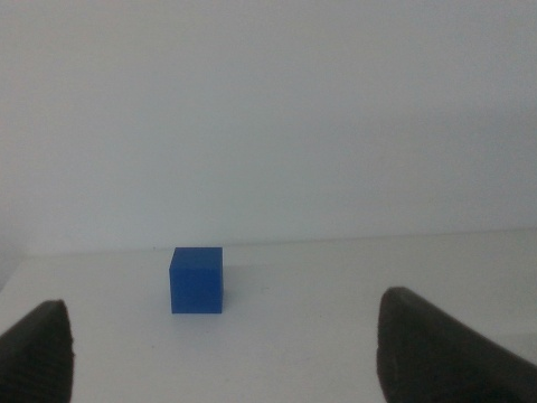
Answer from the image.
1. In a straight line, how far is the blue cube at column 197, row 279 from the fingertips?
about 38.5 cm
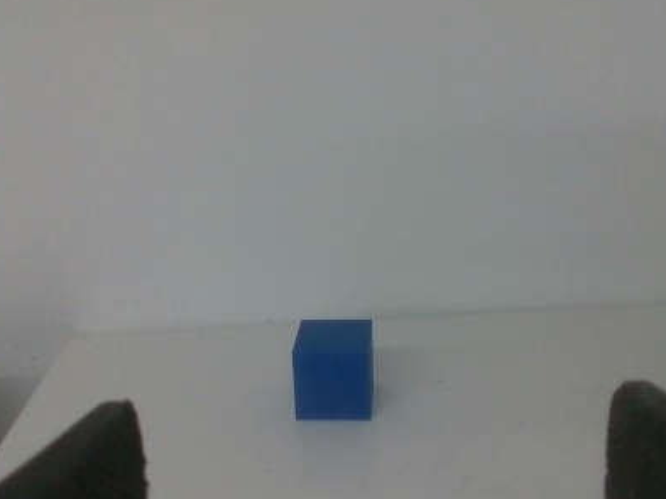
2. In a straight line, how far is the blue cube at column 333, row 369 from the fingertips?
about 38.6 cm
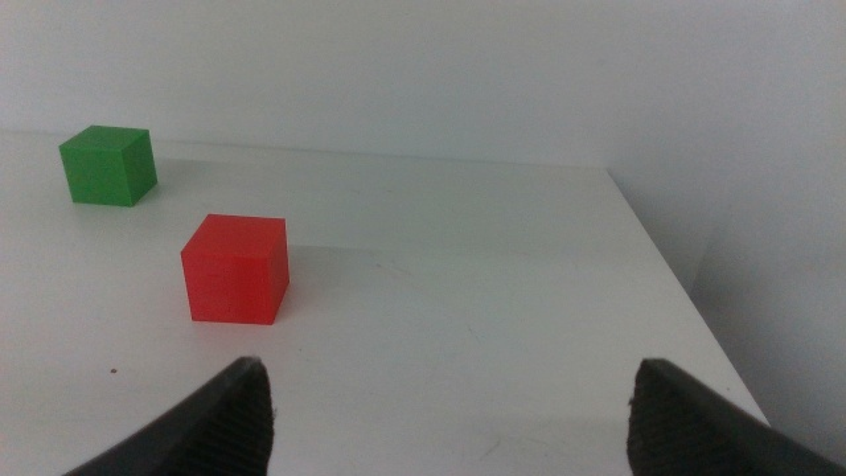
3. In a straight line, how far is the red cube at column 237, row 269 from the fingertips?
about 26.8 cm
